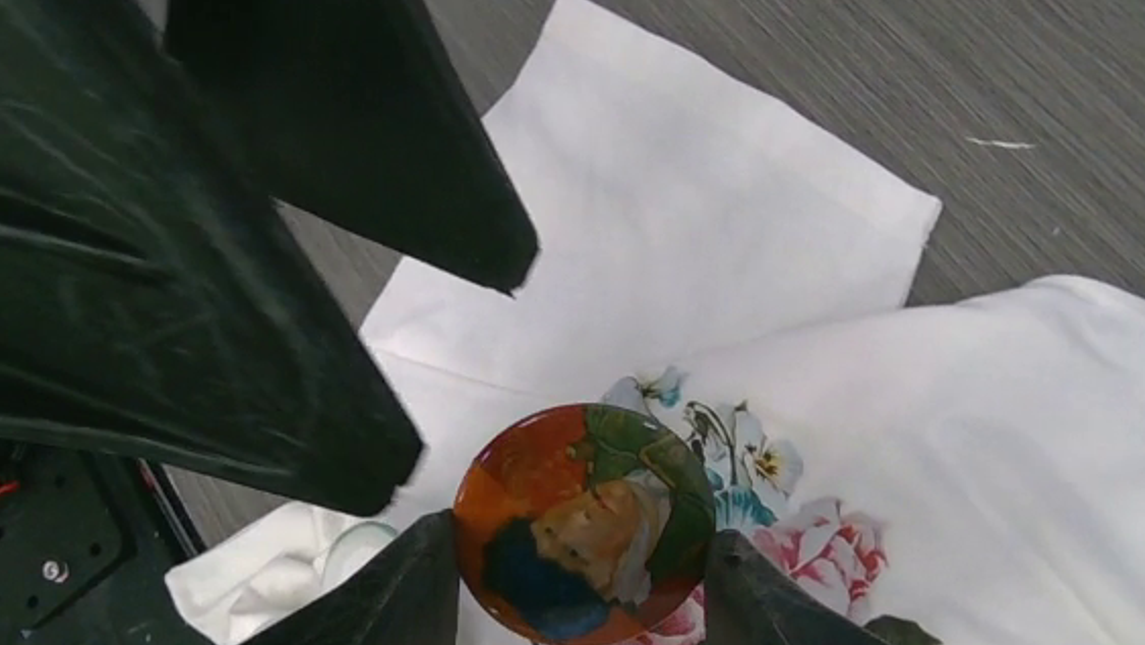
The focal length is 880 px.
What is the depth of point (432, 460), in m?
0.373
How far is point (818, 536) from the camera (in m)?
0.332
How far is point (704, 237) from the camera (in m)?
0.365
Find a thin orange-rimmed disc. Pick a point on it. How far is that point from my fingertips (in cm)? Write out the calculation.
Where the fingertips would meet: at (580, 546), depth ≈ 14.9 cm
Thin orange-rimmed disc: at (584, 499), depth ≈ 13.9 cm
Ahead = object depth − fingertip depth = 13.9 − 14.9 = -1.0 cm
Right of the fingertips ≈ 0.1 cm
Down from the fingertips ≈ -0.8 cm
Straight-line distance = √(ahead² + right² + down²) = √((-1.0)² + 0.1² + (-0.8)²) = 1.3 cm
